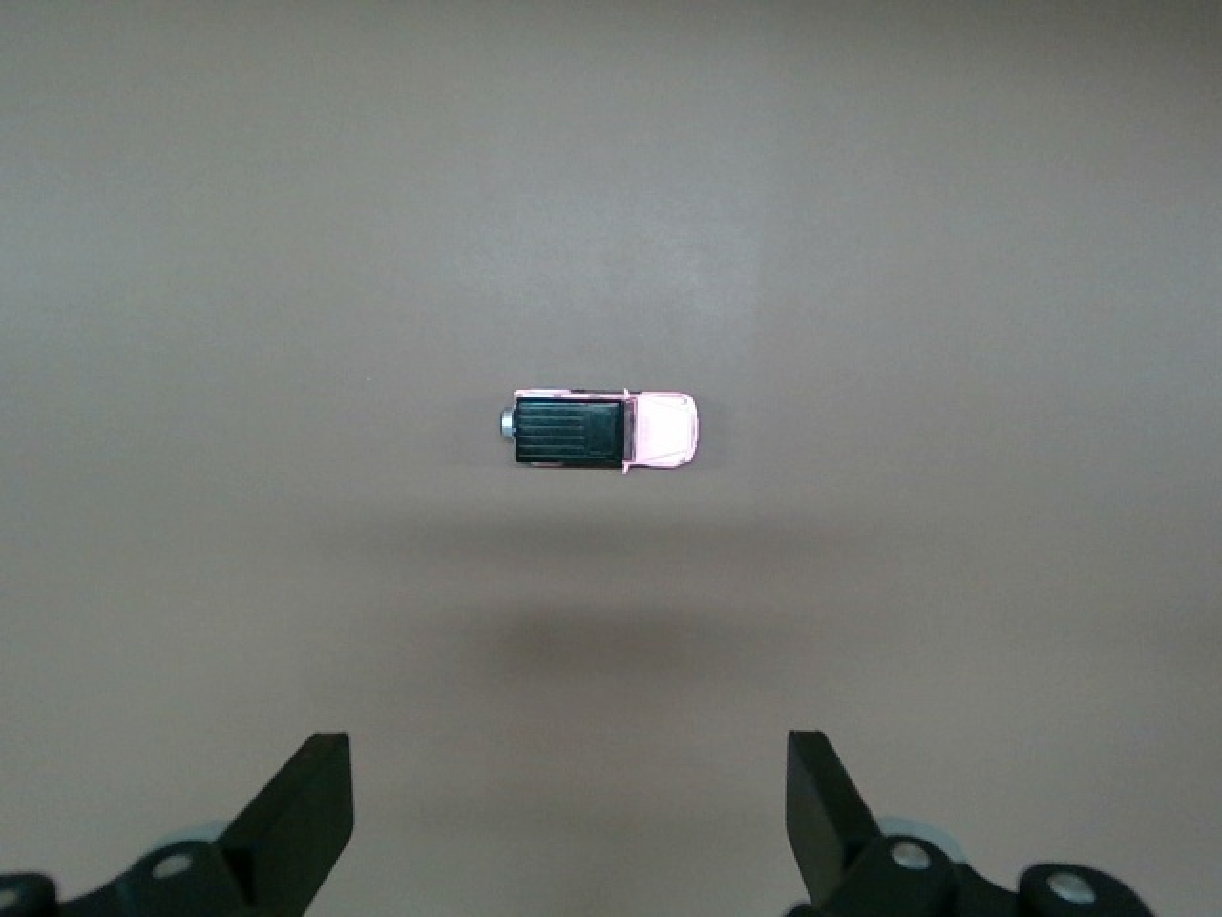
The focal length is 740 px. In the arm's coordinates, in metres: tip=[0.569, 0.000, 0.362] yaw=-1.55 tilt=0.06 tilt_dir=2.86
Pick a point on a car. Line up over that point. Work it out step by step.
Car: pixel (562, 428)
Going straight down, the gripper lands at: (612, 477)
Gap right in the picture: about -0.030 m
Gap up in the picture: about 0.041 m
Picture right, in the arm's axes = (cos(yaw), sin(yaw)) = (cos(-1.55), sin(-1.55)) = (0.021, -1.000)
Picture up, in the arm's axes = (-sin(yaw), cos(yaw)) = (1.000, 0.021)
Move = gap right * picture right + gap up * picture up = -0.030 * (0.021, -1.000) + 0.041 * (1.000, 0.021) = (0.040, 0.031) m
Goal = tip + move = (0.569, 0.000) + (0.040, 0.031) = (0.609, 0.031) m
Length of the move = sqrt(0.040^2 + 0.031^2) = 0.051 m
Lined up to begin with (within 0.02 m)? 0.051 >= 0.02, so no
